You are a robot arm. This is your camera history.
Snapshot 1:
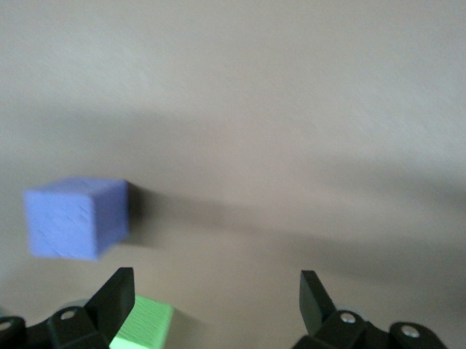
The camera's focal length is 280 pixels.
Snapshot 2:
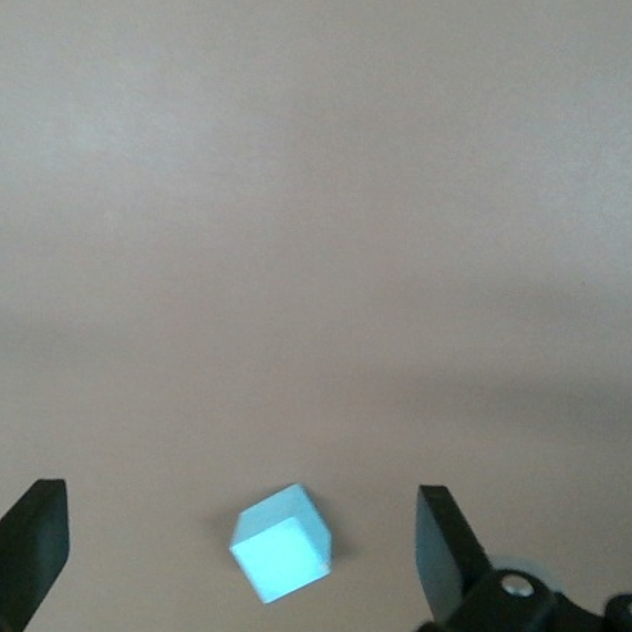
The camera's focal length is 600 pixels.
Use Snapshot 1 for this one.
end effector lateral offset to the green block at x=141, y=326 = left 82 millimeters
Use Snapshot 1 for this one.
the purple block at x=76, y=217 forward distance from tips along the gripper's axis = 73 millimeters
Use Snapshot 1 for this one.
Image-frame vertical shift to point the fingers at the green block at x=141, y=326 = down
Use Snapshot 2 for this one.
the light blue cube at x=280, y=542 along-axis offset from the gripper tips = 306 millimeters
